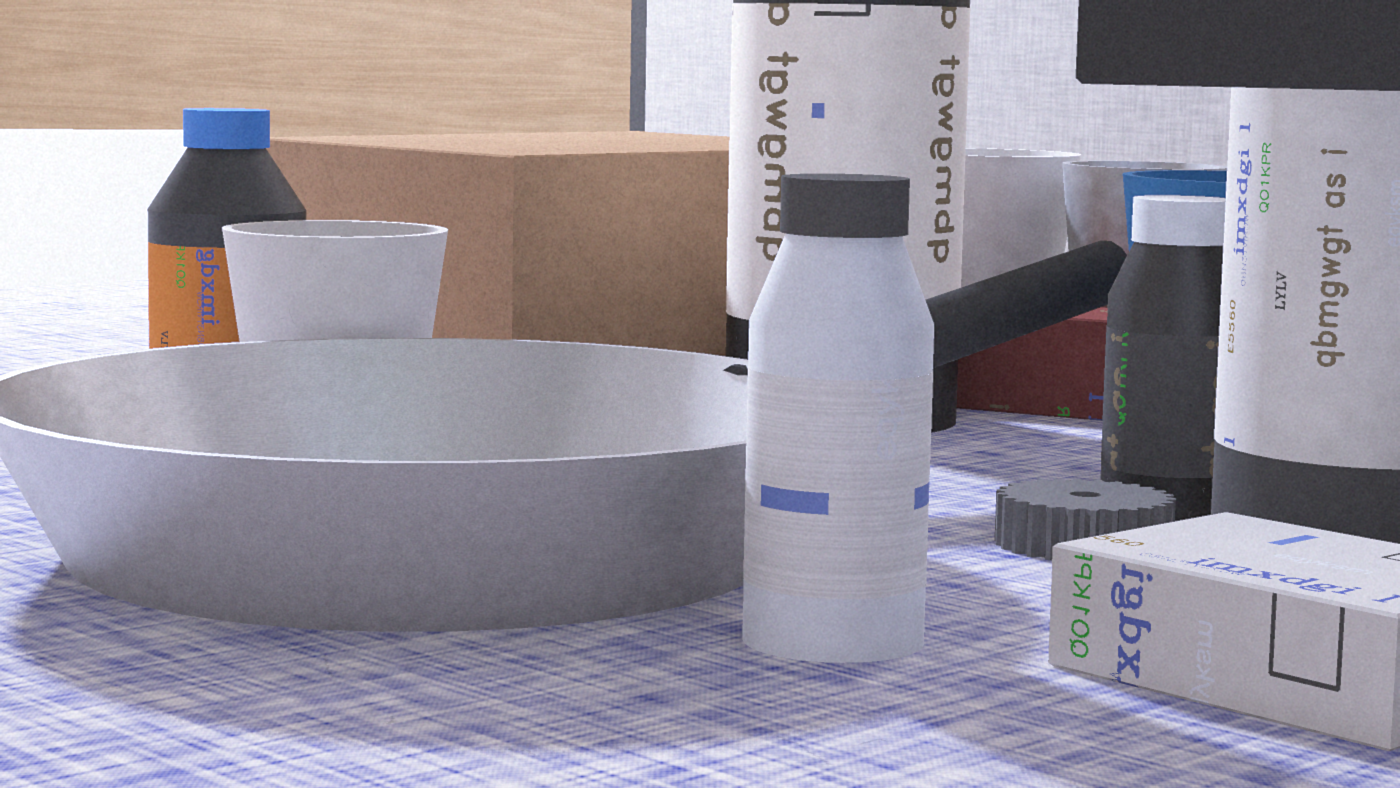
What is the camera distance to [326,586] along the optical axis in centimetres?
59.2

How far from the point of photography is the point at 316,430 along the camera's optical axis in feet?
2.565

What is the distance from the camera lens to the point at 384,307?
809 mm

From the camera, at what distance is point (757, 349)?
58.0cm

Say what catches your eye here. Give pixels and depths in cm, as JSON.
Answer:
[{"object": "gear", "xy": [1073, 512], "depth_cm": 69.3}, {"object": "box", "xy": [1239, 620], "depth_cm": 53.7}]

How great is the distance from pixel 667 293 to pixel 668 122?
0.691 m

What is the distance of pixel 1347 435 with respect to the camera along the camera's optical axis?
61.9 cm

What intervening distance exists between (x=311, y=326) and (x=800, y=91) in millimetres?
204

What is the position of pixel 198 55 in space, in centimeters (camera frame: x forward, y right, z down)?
(413.0, -82.7, -55.8)

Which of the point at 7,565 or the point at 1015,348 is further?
the point at 1015,348

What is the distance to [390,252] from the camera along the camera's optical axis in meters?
0.805

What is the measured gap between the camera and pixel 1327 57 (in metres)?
0.407

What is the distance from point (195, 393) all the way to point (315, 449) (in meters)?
0.041

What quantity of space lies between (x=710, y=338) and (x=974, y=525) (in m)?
0.307

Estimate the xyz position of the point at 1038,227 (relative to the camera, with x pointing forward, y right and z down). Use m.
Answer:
(1.060, 0.143, -0.070)

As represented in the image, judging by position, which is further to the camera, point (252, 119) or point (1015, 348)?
point (1015, 348)

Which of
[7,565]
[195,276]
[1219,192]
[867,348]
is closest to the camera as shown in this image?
[867,348]

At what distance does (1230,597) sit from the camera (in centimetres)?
53.8
